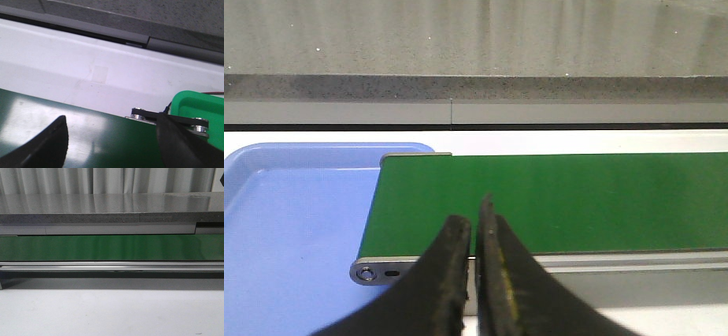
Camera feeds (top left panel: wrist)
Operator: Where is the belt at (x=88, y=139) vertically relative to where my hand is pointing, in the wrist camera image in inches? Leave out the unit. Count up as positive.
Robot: -3.8
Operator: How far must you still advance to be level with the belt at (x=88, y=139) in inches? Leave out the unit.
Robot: 4.2
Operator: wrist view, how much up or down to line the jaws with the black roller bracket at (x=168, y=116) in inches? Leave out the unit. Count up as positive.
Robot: 0.5
